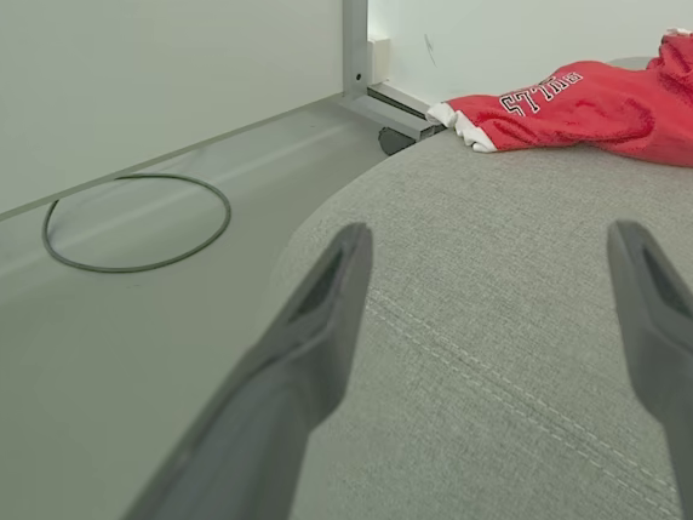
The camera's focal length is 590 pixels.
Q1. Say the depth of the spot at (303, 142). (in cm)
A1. The spot at (303, 142) sits about 108.4 centimetres away.

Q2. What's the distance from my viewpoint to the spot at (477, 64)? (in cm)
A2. Approximately 94.6 centimetres.

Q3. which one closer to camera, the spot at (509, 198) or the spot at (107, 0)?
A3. Looks like the spot at (509, 198).

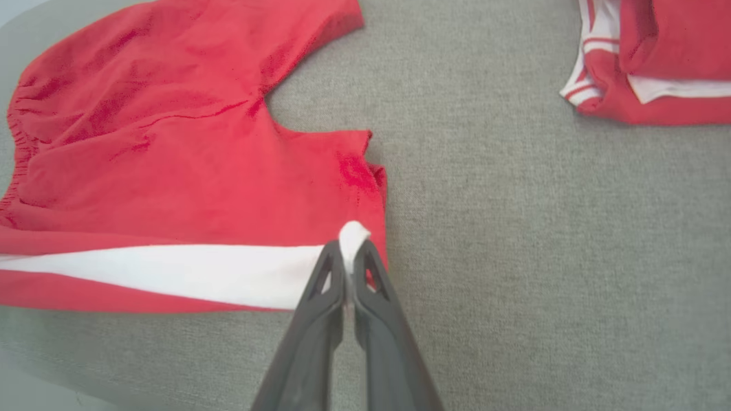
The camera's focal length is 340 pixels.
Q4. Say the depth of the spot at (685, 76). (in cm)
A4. The spot at (685, 76) sits about 17.2 centimetres away.

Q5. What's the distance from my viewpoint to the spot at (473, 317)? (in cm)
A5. Approximately 16.7 centimetres.

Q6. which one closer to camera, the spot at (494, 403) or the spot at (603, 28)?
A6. Looks like the spot at (494, 403).

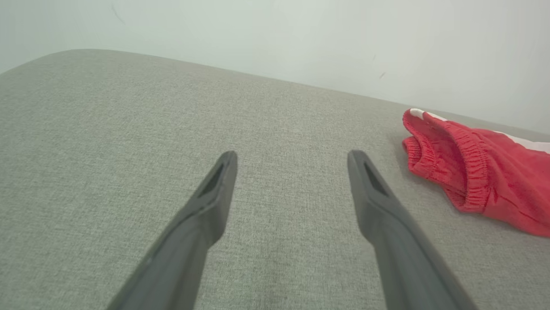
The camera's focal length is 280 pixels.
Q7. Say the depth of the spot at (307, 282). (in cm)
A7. The spot at (307, 282) sits about 18.8 centimetres away.

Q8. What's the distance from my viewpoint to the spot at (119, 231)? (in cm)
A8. Approximately 19.5 centimetres.

